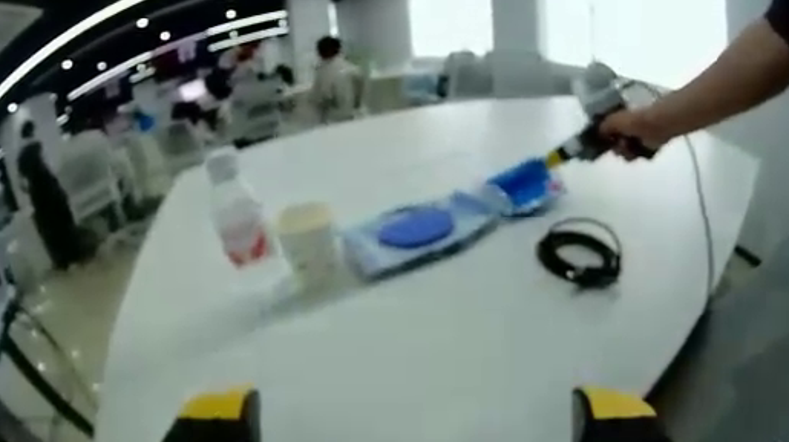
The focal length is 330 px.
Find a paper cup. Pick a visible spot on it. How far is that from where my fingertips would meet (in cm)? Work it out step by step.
Where the fingertips would meet: at (405, 384), depth ≈ 12.4 cm
Paper cup: at (304, 227), depth ≈ 31.6 cm
Ahead = object depth − fingertip depth = 31.6 − 12.4 = 19.2 cm
Right of the fingertips ≈ -10.7 cm
Down from the fingertips ≈ -8.3 cm
Total distance = √(ahead² + right² + down²) = √(19.2² + (-10.7)² + (-8.3)²) = 23.5 cm
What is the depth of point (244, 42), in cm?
412.7
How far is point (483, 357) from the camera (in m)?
0.268
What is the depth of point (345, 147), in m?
0.809
